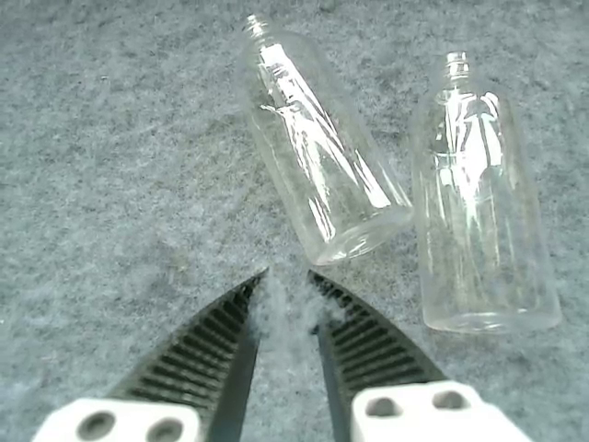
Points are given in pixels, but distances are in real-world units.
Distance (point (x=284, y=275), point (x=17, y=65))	7.0 inches
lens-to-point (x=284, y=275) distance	6.6 inches
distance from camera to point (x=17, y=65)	8.4 inches
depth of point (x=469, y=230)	6.8 inches
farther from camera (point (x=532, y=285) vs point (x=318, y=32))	Point (x=318, y=32)
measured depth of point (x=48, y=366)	6.2 inches
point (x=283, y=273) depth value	6.6 inches
